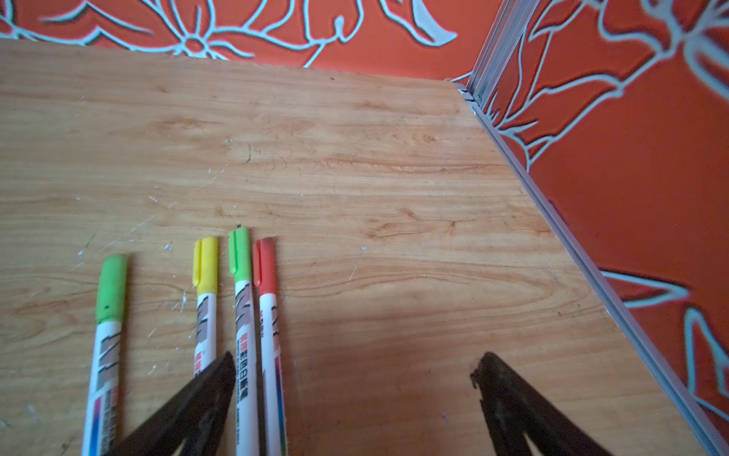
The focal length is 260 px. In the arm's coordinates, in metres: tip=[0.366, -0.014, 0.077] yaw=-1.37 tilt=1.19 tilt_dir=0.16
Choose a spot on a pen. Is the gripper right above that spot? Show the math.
Pen: pixel (100, 426)
Spot straight below the gripper: (341, 397)
Offset right in the picture: about -0.112 m
Offset up in the picture: about -0.013 m
Picture right, in the arm's axes = (cos(yaw), sin(yaw)) = (cos(-1.37), sin(-1.37)) = (0.199, -0.980)
Picture up, in the arm's axes = (-sin(yaw), cos(yaw)) = (0.980, 0.199)
Move = offset right * picture right + offset up * picture up = -0.112 * (0.199, -0.980) + (-0.013) * (0.980, 0.199) = (-0.035, 0.107) m
New position = tip + move = (0.366, -0.014) + (-0.035, 0.107) = (0.331, 0.093) m
Length of the move = sqrt((-0.035)^2 + 0.107^2) = 0.113 m
Lined up (within 0.02 m)? 0.113 >= 0.02, so no
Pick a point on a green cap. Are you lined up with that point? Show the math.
Green cap: pixel (112, 281)
Spot straight below the gripper: (341, 397)
Offset right in the picture: about -0.141 m
Offset up in the picture: about 0.052 m
Picture right, in the arm's axes = (cos(yaw), sin(yaw)) = (cos(-1.37), sin(-1.37)) = (0.199, -0.980)
Picture up, in the arm's axes = (-sin(yaw), cos(yaw)) = (0.980, 0.199)
Move = offset right * picture right + offset up * picture up = -0.141 * (0.199, -0.980) + 0.052 * (0.980, 0.199) = (0.023, 0.149) m
New position = tip + move = (0.366, -0.014) + (0.023, 0.149) = (0.389, 0.135) m
Length of the move = sqrt(0.023^2 + 0.149^2) = 0.151 m
Lined up (within 0.02 m)? 0.151 >= 0.02, so no
